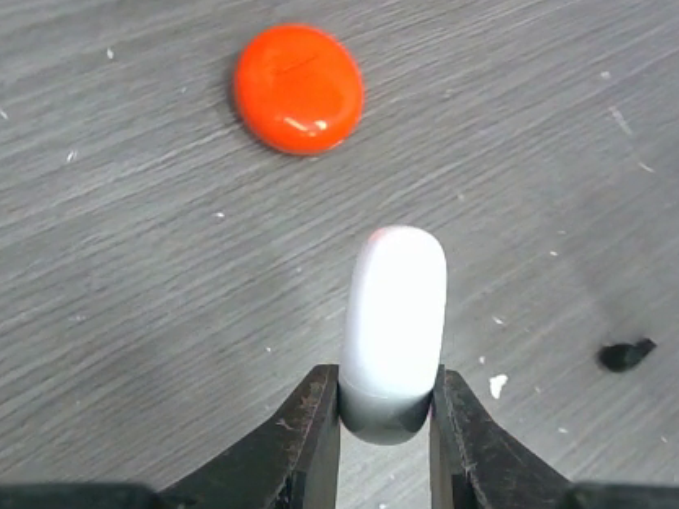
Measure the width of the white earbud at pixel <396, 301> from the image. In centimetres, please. About 2.0 centimetres across.
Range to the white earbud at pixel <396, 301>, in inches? Close to 5.2 inches.
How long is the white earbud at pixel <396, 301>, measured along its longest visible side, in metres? 0.047 metres.
